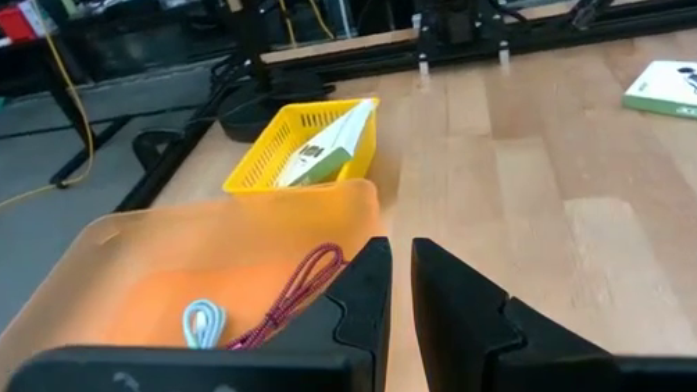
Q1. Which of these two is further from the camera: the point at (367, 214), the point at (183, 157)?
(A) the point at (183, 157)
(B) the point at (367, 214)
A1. (A) the point at (183, 157)

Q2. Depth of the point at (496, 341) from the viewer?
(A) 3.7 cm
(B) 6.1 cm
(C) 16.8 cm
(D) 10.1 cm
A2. (B) 6.1 cm

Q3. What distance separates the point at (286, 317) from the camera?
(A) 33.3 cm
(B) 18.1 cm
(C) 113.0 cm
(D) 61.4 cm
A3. (A) 33.3 cm

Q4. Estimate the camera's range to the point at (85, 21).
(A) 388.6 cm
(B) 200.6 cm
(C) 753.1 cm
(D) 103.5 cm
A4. (B) 200.6 cm

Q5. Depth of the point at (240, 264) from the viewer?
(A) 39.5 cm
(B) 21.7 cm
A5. (A) 39.5 cm

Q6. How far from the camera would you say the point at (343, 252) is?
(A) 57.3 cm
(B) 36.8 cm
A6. (B) 36.8 cm

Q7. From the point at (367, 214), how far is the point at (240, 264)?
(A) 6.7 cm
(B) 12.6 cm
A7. (B) 12.6 cm

